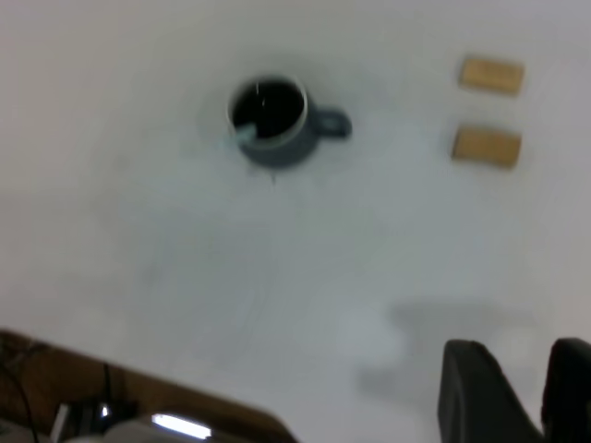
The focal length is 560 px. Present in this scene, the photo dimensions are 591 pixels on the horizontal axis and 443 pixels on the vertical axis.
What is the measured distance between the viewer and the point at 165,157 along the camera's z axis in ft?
2.146

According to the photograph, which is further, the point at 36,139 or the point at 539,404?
the point at 36,139

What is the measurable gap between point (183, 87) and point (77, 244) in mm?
220

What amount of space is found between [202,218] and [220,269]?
0.062 m

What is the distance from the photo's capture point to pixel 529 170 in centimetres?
60.3

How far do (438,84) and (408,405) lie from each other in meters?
0.349

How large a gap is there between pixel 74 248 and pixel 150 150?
0.143m

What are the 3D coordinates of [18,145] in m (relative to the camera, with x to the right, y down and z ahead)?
(-0.326, -0.097, 0.677)

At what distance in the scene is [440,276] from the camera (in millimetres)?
597

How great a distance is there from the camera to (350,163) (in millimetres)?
627

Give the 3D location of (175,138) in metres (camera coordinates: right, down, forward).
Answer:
(-0.134, -0.102, 0.656)

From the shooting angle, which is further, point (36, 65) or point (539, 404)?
point (36, 65)

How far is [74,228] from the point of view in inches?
25.74

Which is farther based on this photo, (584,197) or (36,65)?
(36,65)

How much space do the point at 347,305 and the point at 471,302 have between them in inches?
5.05

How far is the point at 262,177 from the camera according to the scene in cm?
63.7

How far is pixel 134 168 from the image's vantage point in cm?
65.7

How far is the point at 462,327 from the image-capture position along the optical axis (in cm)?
58.7

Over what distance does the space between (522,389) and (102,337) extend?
1.469 feet

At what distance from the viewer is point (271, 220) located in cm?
62.8

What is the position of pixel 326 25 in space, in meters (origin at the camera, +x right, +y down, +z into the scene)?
(0.041, -0.234, 0.656)
